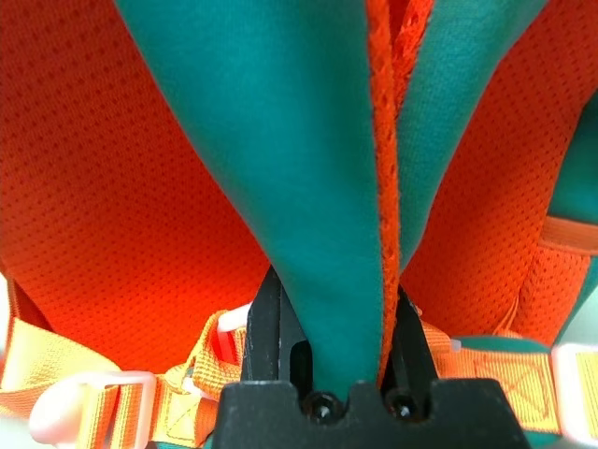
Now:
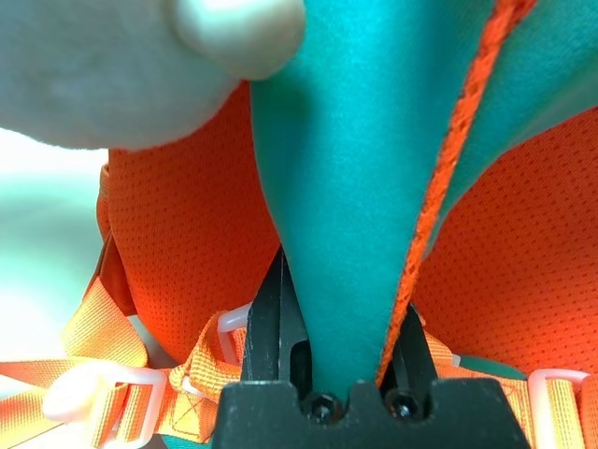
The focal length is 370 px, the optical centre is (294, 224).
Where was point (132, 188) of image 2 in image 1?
[26, 209]
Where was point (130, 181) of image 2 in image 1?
[23, 202]
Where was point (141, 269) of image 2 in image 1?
[58, 295]
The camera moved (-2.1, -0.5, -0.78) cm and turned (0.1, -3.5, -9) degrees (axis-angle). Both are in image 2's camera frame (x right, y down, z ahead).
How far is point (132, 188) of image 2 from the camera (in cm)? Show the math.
Match in image 1: (26, 209)
Lens distortion: small
Corrected for the turn = (26, 209) rotated by (-0.1, 3.5, 9) degrees = (64, 172)
Shift in x = 64 - 132 = -68 px
Pixels from centre = 64 - 294 = -230 px
Depth = (focal length * move right - pixels from centre * move ahead) / shift = (370 * (-2.1) - (-230) * (-0.78)) / (-68) = (-777 - 179.4) / (-68) = -956.4 / (-68) = 14.1 cm
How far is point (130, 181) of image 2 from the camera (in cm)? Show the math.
Match in image 1: (23, 202)
Lens distortion: small
Corrected for the turn = (23, 202) rotated by (-0.1, 3.5, 9) degrees = (63, 165)
Shift in x = 63 - 130 = -67 px
Pixels from centre = 63 - 294 = -231 px
Depth = (focal length * move right - pixels from centre * move ahead) / shift = (370 * (-2.1) - (-231) * (-0.78)) / (-67) = (-777 - 180.18) / (-67) = -957.18 / (-67) = 14.3 cm
